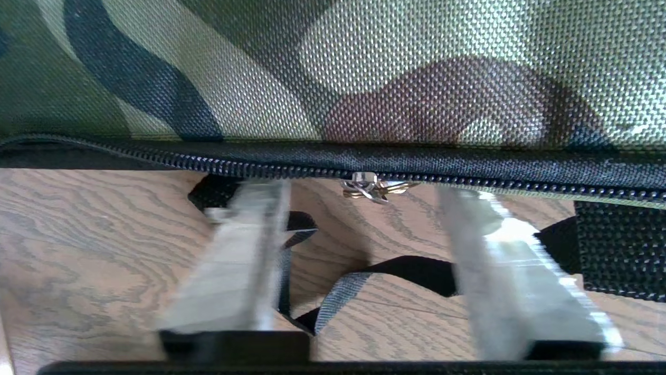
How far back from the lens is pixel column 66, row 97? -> 10.0 cm
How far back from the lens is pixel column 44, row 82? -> 10.0 cm
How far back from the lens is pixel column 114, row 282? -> 36.3 cm
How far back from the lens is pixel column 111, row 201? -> 34.2 cm
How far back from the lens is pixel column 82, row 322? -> 39.3 cm
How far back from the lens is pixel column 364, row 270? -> 26.0 cm
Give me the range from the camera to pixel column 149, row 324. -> 35.6 cm
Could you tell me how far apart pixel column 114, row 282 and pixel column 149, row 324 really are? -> 5.9 cm
